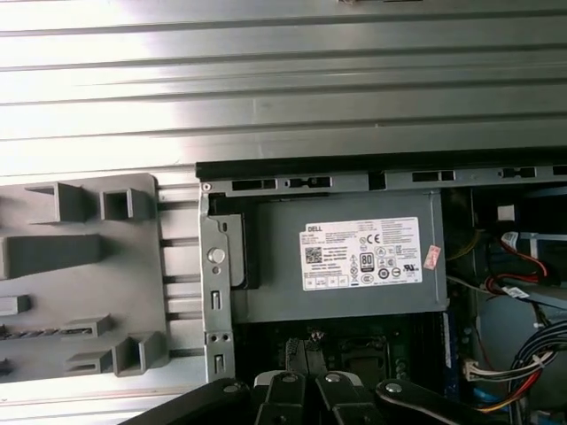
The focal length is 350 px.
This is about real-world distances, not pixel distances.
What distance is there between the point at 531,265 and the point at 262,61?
1.097 feet

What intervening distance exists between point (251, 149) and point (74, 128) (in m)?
0.194

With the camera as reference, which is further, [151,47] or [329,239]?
[151,47]

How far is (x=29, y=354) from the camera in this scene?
0.365 metres

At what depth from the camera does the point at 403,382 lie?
0.109 m

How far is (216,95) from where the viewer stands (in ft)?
1.257

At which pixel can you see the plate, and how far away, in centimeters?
(134, 293), 37.0 centimeters

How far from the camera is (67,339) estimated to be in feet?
1.202

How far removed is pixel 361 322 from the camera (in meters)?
0.366

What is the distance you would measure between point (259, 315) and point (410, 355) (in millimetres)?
222

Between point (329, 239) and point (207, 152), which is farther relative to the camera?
point (207, 152)

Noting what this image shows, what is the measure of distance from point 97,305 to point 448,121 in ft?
1.406

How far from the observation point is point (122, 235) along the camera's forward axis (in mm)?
372

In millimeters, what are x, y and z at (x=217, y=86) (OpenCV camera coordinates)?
(-71, -143, 383)

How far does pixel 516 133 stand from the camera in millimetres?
386

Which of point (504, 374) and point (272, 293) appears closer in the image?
point (272, 293)

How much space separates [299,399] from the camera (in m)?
0.096

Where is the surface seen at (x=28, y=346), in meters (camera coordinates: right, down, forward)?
(-0.267, 0.137, 0.366)
